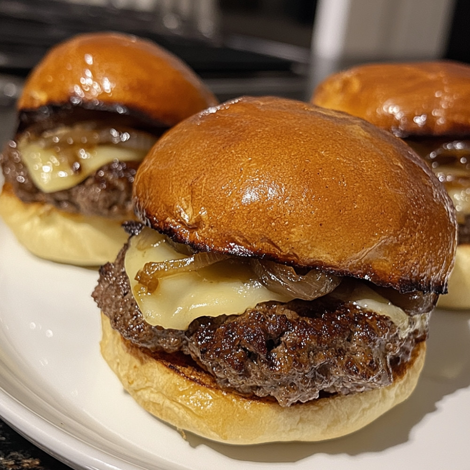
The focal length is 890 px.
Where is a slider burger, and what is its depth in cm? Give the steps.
Pixel: (276, 275)
Edge pixels: (146, 407), (400, 142)
Span in the image = sqrt((400 - 146)**2 + (407 - 142)**2) = 367 px
Physical span ~ 9.5 cm
Distance from the camera = focal length * physical span / span in the image = 890 * 9.5 / 367 = 23.0 cm
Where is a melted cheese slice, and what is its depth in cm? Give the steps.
Pixel: (225, 288)
Edge pixels: (129, 277), (425, 314)
Span in the image = sqrt((425 - 129)**2 + (314 - 277)**2) = 298 px
Physical span ~ 7.8 cm
Distance from the camera = focal length * physical span / span in the image = 890 * 7.8 / 298 = 23.3 cm
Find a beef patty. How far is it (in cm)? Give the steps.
Pixel: (271, 341)
Edge pixels: (104, 313), (405, 363)
Span in the image = sqrt((405 - 104)**2 + (363 - 313)**2) = 305 px
Physical span ~ 7.8 cm
Distance from the camera = focal length * physical span / span in the image = 890 * 7.8 / 305 = 22.8 cm
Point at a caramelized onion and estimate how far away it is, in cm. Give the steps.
Pixel: (175, 268)
Edge pixels: (135, 279), (226, 255)
Span in the image = sqrt((226 - 135)**2 + (279 - 255)**2) = 94 px
Physical span ~ 2.5 cm
Distance from the camera = focal length * physical span / span in the image = 890 * 2.5 / 94 = 23.7 cm
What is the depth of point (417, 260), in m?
0.23
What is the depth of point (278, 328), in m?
0.23
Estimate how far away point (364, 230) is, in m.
0.22
